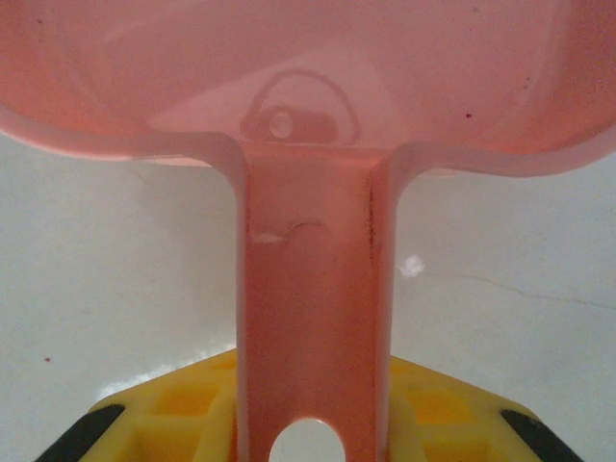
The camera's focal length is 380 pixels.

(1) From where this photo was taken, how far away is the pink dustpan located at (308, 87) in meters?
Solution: ~0.100 m
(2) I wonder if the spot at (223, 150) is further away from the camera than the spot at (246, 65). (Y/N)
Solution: N
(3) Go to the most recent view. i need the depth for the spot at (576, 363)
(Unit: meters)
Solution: ~0.131 m
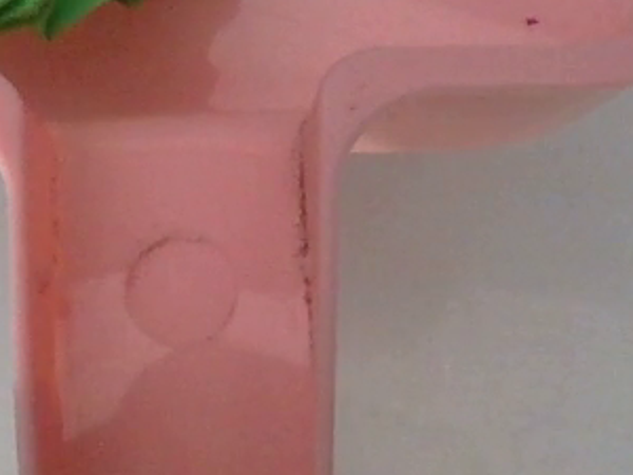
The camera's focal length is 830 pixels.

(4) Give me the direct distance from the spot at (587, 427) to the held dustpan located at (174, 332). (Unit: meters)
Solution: ~0.113 m
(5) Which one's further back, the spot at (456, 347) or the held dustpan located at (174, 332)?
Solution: the spot at (456, 347)
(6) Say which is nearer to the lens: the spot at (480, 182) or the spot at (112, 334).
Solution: the spot at (112, 334)
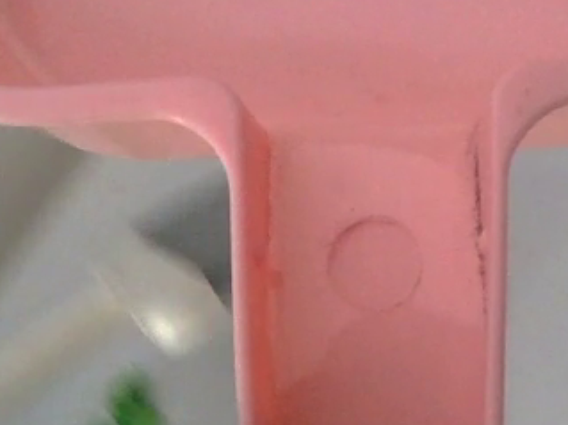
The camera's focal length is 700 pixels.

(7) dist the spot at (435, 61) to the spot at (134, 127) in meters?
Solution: ~0.053 m
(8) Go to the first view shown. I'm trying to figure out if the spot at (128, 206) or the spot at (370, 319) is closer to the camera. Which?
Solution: the spot at (370, 319)
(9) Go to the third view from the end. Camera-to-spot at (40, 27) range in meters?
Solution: ~0.091 m
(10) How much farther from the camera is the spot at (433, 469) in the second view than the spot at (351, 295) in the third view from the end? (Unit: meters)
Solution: 0.091 m
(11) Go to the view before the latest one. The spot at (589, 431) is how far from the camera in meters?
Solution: ~0.159 m
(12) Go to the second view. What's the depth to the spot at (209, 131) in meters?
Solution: ~0.072 m
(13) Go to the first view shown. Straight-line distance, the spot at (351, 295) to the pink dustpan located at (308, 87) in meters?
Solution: ~0.061 m
